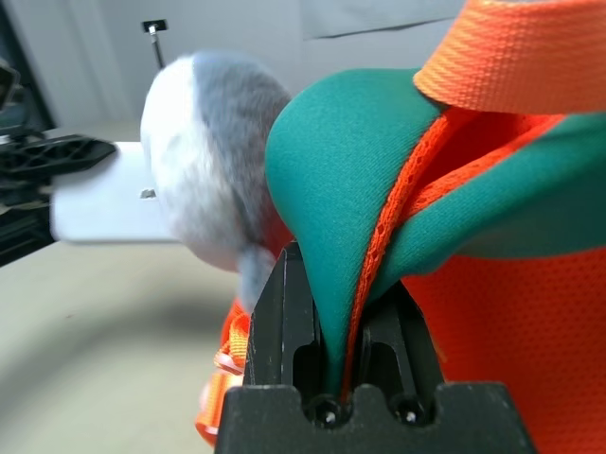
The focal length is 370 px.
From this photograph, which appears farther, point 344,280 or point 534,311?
point 534,311

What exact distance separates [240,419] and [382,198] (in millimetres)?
55

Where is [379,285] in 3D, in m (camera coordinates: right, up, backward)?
(0.020, -0.015, -0.092)

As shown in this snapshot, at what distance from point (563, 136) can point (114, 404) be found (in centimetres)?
39.9

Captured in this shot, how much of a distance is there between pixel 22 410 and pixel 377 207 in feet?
1.388

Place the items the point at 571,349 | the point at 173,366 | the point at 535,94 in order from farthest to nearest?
the point at 173,366 > the point at 571,349 > the point at 535,94

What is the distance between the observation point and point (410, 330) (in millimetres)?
88

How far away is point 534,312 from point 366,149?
0.121m

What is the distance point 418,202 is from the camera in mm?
92

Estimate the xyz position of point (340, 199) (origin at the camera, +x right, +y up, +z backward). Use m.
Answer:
(0.010, 0.006, -0.092)

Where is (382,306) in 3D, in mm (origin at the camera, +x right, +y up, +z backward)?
(21, -21, -96)

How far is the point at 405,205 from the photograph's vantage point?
3.60 inches

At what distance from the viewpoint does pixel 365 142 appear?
0.094 m

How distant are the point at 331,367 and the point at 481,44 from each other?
3.23 inches

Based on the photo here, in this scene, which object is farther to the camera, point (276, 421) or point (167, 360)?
point (167, 360)

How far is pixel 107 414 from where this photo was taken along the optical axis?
0.337m

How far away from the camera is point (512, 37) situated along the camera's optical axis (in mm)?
79

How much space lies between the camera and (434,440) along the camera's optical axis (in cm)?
5.7

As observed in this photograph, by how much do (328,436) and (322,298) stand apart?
0.040 m

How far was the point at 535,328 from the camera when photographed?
160mm

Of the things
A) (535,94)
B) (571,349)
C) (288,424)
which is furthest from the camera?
(571,349)

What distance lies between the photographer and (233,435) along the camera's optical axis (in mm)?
60
